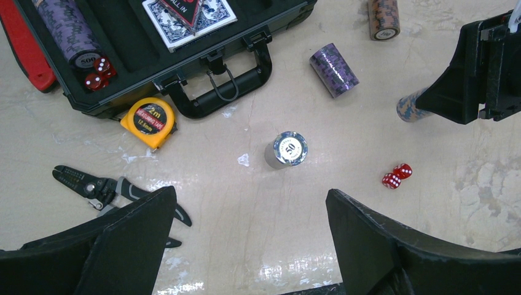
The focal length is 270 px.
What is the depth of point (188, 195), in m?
0.342
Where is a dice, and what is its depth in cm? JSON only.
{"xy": [96, 82], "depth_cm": 30.0}
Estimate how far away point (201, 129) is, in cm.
35.5
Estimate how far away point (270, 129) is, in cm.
36.9
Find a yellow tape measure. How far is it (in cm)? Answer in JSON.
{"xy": [148, 120], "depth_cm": 32.8}
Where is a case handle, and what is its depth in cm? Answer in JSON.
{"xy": [196, 109], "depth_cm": 33.5}
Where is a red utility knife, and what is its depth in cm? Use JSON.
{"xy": [29, 56], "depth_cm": 31.6}
